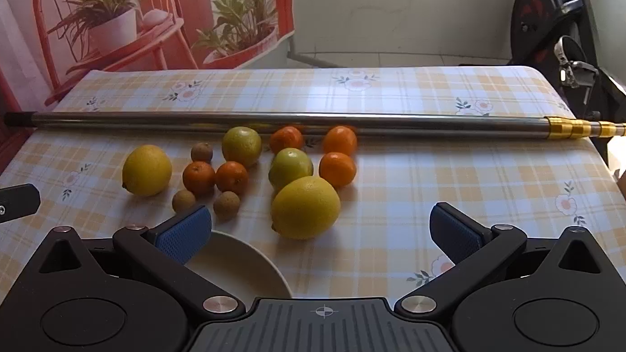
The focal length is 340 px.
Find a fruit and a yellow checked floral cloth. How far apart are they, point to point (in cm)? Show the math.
Fruit: pixel (307, 207), depth ≈ 28.3 cm
Yellow checked floral cloth: pixel (542, 187), depth ≈ 32.3 cm
Gap across the image ≈ 26.7 cm
Depth gap = 32.3 - 28.3 = 4.0 cm
Total distance = √(gap across the image² + depth gap²) = √(26.7² + 4.0²) = 27.0 cm
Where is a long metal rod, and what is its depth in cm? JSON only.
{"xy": [314, 123], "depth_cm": 40.1}
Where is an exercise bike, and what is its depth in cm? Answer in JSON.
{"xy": [552, 16], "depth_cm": 86.7}
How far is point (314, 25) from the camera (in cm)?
144.8
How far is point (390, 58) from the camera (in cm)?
149.8
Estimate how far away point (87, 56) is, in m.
0.686
